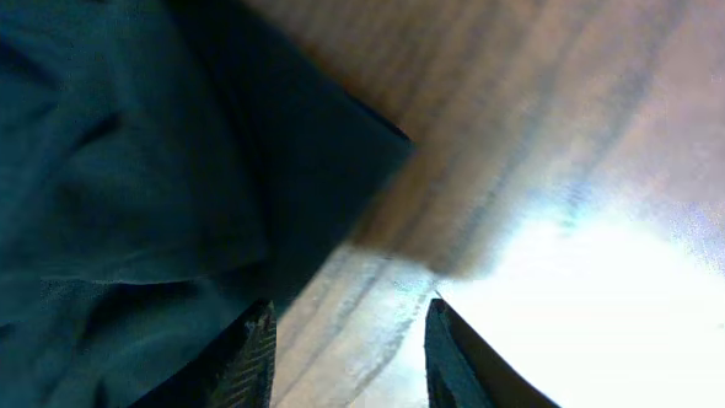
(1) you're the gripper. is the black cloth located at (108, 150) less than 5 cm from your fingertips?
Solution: No.
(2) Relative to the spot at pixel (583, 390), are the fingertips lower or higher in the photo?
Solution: Higher.
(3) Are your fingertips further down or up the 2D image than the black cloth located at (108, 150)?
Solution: Down.
